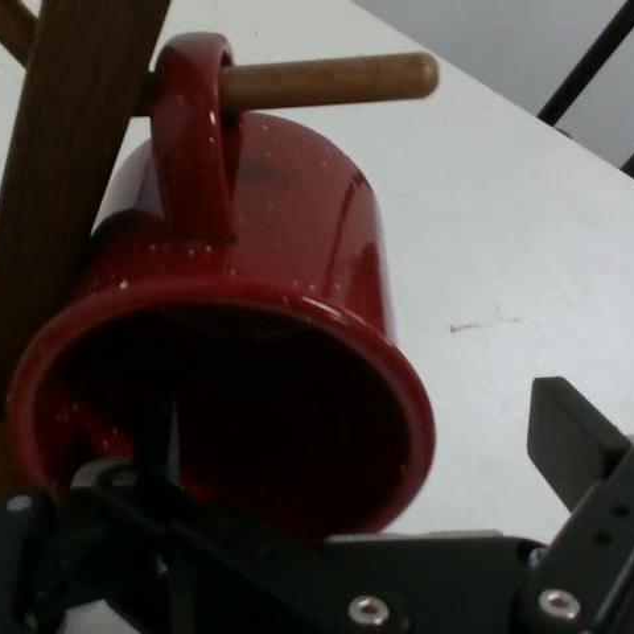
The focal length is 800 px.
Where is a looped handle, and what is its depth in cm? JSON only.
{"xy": [186, 135], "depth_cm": 15.8}
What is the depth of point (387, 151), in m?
0.485
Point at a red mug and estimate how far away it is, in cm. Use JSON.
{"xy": [231, 293], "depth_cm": 15.6}
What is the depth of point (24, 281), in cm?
19.7
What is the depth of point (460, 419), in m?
0.361
